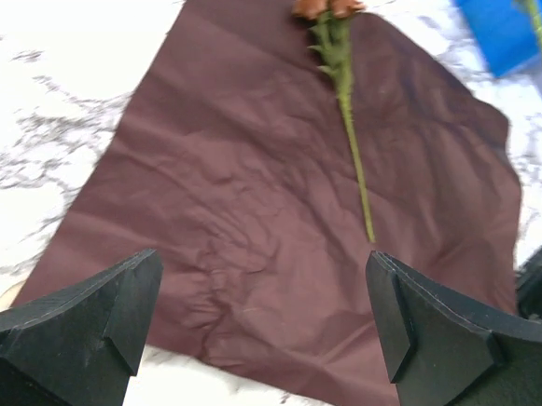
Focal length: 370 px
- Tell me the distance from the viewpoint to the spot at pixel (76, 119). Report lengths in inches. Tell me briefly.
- Estimated at 14.0 inches.
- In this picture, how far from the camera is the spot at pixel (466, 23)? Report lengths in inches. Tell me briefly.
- Approximately 26.6 inches.
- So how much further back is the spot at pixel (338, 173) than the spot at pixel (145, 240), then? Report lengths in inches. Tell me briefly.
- Close to 4.8 inches.
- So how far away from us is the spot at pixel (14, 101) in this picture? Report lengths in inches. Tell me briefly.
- 13.3 inches.
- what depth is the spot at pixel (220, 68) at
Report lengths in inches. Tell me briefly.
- Its depth is about 17.1 inches.
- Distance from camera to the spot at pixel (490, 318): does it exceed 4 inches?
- Nope
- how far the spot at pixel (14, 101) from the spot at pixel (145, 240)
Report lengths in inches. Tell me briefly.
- Close to 6.9 inches.
